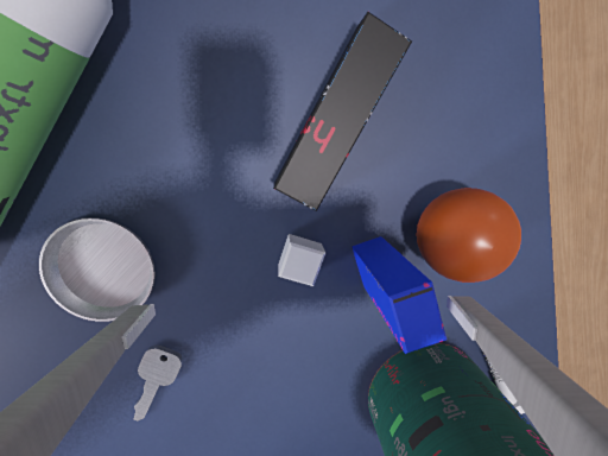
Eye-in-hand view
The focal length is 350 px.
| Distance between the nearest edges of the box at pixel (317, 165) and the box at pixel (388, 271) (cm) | 3.0 cm |
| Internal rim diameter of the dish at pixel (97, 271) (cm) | 4.8 cm |
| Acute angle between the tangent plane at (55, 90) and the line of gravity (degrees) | 1° |
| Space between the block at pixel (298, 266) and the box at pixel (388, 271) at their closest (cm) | 1.6 cm |
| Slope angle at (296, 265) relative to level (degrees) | 0° |
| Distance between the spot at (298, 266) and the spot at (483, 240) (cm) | 7.8 cm |
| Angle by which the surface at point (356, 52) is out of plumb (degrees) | 89° |
